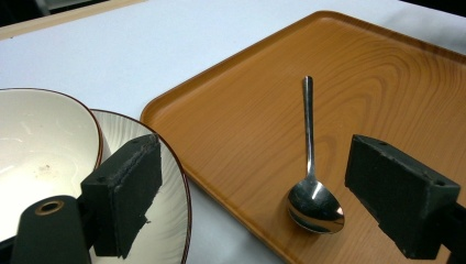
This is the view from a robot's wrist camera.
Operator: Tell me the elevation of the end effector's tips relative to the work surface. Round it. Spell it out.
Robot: eight centimetres
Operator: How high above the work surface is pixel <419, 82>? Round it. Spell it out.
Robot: zero centimetres
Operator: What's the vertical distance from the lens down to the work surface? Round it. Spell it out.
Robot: sixteen centimetres
